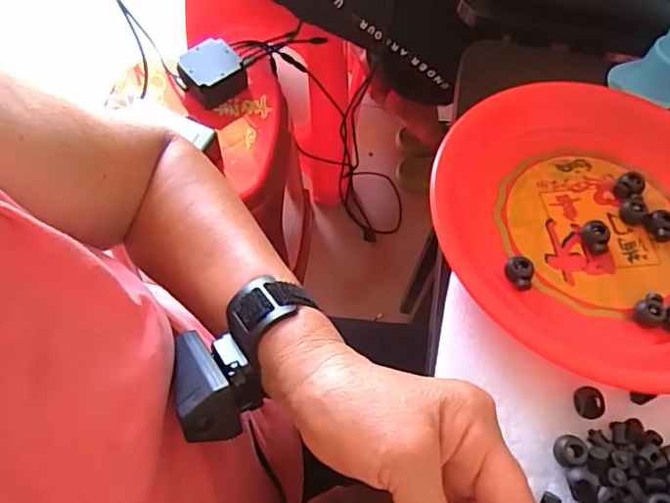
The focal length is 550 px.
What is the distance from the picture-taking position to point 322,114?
1.020 m

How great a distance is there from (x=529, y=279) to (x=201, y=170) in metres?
0.230

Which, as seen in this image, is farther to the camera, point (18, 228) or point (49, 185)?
point (49, 185)

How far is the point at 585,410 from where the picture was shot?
1.023ft

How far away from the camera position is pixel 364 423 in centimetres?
24.2

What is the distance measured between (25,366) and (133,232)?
0.463 ft

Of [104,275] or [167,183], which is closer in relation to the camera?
[104,275]

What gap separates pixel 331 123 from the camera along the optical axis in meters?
1.036

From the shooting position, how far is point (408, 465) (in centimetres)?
23.1

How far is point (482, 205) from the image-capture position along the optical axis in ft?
1.219

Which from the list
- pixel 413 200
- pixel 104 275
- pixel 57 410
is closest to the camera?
pixel 57 410

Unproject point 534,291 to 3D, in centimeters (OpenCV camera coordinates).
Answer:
(12.6, 2.5, 34.7)

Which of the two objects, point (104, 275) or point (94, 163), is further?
point (94, 163)

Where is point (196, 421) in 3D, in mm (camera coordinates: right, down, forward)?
(-71, 87, 280)

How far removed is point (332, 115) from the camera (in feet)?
3.350

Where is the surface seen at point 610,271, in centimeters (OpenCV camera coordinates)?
(18.0, 1.3, 35.9)

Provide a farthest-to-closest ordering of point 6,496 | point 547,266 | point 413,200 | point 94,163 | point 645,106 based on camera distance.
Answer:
point 413,200 > point 645,106 > point 547,266 > point 94,163 > point 6,496

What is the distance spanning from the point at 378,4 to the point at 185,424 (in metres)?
0.651

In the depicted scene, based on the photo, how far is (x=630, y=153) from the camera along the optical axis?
1.333 ft

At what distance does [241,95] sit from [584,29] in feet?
1.608

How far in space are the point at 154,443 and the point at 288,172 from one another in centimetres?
87.9

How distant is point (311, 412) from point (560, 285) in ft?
0.627

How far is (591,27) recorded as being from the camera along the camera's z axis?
482 mm
